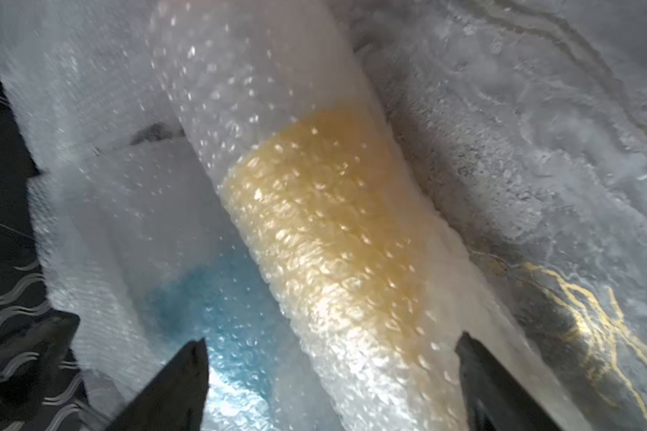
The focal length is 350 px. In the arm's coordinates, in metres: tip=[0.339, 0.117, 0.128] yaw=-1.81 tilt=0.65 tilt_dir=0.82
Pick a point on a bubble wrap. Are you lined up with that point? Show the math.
Bubble wrap: pixel (380, 290)
Spot straight below the gripper: (427, 272)
Gap right in the image ≈ -0.015 m
Gap up in the image ≈ -0.007 m
Image right, in the arm's axes = (cos(yaw), sin(yaw)) = (cos(-1.81), sin(-1.81)) = (-0.237, -0.972)
Image up, in the arm's axes = (-sin(yaw), cos(yaw)) = (0.972, -0.237)
Move = gap right · image right + gap up · image up = -0.015 · (-0.237, -0.972) + (-0.007) · (0.972, -0.237) = (-0.003, 0.016) m
Target = tip + move = (0.339, 0.117) + (-0.003, 0.016) = (0.336, 0.133) m
Distance to move = √((-0.003)² + 0.016²) = 0.016 m
Lined up (within 0.02 m)? 0.016 < 0.02, so yes
